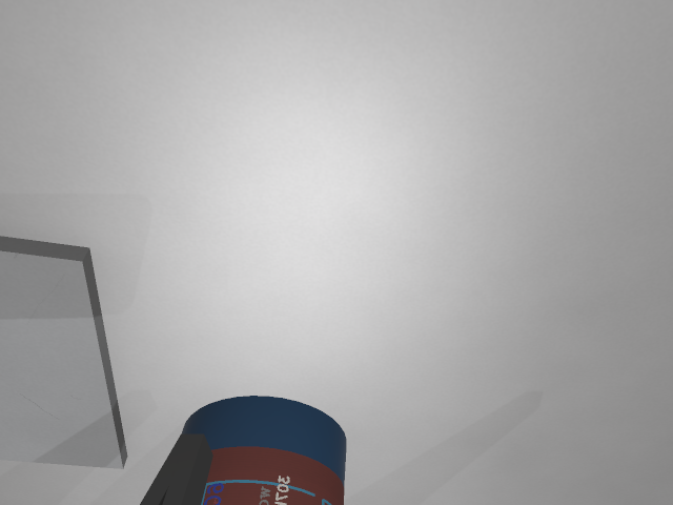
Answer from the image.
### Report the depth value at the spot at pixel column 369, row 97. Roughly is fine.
10 cm

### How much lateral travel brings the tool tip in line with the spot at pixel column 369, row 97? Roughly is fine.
2 cm left

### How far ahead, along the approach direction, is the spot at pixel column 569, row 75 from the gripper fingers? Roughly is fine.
4 cm

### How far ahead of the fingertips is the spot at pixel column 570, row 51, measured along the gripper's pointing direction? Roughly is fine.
4 cm

